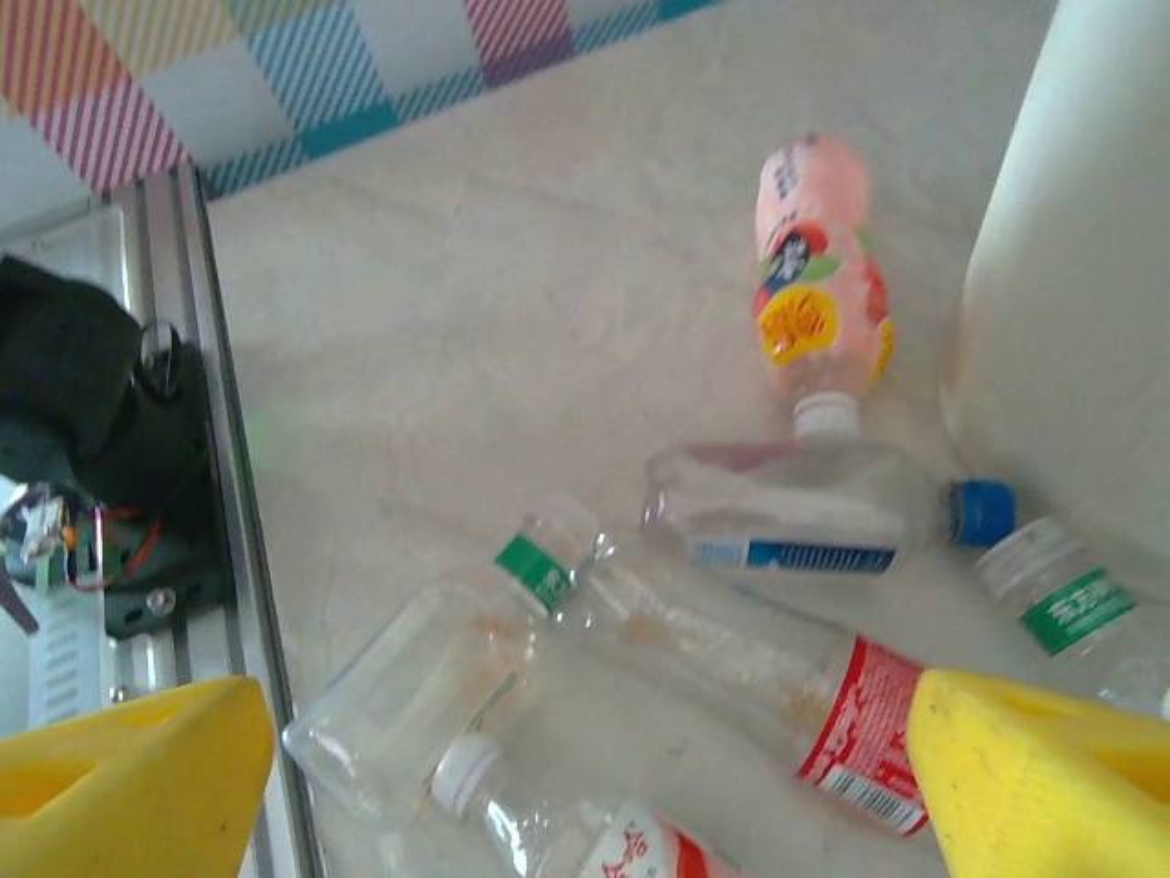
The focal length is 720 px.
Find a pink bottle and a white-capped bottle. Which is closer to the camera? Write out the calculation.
Pink bottle: at (823, 306), depth ≈ 35.0 cm
White-capped bottle: at (1103, 635), depth ≈ 27.8 cm
Depths: 27.8 < 35.0
Closer: white-capped bottle
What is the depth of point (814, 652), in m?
0.291
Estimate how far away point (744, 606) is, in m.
0.322
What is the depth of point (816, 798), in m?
0.304
